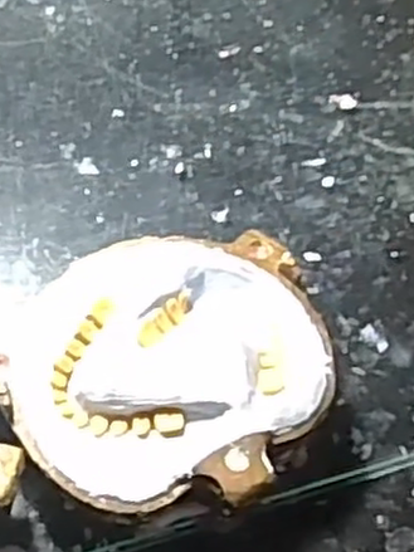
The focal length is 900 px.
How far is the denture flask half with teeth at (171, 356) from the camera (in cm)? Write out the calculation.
Endpoints: (4, 373), (336, 373)
Actual size ≈ 11.3 cm
Size in the image = 336 - 4 = 332 px
Depth = focal length × actual size / size in the image = 900 × 11.3 / 332 = 30.6 cm
